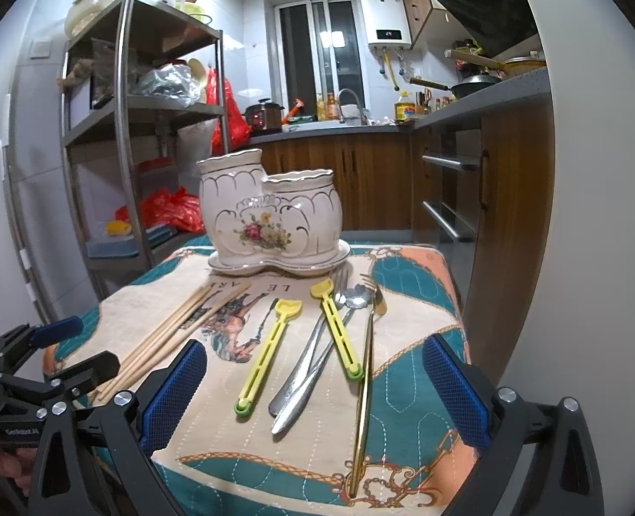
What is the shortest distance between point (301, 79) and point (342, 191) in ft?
4.138

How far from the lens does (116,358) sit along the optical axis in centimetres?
12.4

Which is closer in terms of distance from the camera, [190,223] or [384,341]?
[384,341]

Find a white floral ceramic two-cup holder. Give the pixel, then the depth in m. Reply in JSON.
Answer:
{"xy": [269, 216], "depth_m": 0.285}

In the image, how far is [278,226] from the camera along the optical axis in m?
0.284

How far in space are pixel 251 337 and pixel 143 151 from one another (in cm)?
113.5

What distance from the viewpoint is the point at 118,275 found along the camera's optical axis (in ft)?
2.649

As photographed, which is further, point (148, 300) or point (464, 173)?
point (464, 173)

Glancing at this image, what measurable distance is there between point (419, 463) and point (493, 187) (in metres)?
0.609

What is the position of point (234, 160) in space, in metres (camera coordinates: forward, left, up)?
(0.273, 0.092, 0.109)

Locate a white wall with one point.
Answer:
(575,283)

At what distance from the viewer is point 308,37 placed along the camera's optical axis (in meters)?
1.842

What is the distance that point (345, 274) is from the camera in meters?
0.318

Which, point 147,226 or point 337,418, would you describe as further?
point 147,226

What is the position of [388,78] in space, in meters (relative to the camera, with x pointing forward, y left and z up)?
(1.792, -0.588, 1.490)

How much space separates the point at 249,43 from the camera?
170.2cm

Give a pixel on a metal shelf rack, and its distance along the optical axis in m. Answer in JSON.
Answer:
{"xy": [128, 153], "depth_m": 0.500}

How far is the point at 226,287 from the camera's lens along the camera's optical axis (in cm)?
31.1

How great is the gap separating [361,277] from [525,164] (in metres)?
0.387

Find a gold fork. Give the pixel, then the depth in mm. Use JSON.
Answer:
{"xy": [368, 370], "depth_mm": 171}

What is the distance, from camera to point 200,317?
0.839 feet
